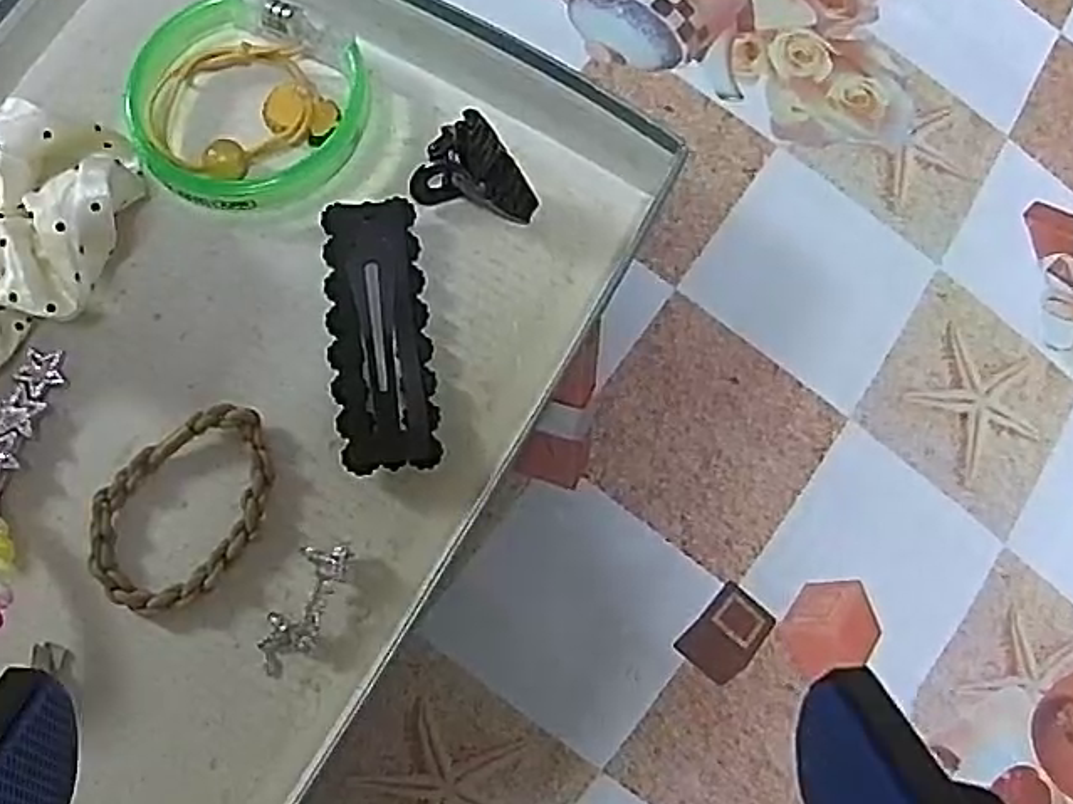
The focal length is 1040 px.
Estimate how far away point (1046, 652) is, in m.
0.29
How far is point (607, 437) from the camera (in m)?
0.30
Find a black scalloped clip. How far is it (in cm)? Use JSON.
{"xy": [380, 349], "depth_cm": 29.8}
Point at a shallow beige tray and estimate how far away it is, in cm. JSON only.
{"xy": [193, 751], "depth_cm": 28.1}
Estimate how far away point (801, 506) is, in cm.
29.8
